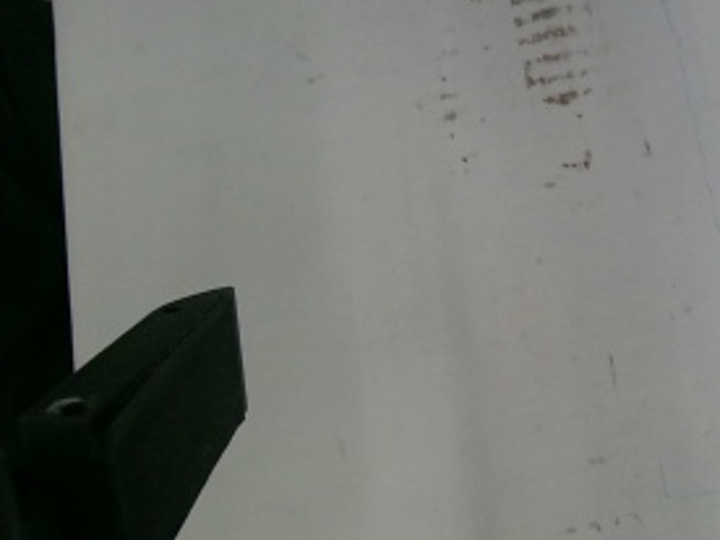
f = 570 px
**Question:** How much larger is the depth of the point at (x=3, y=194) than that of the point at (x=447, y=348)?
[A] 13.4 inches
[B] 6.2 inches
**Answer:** [B] 6.2 inches

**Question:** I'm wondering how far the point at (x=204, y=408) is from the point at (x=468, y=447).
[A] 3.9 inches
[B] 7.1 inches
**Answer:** [B] 7.1 inches

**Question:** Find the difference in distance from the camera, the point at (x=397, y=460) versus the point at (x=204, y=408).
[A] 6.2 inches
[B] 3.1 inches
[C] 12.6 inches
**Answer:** [A] 6.2 inches

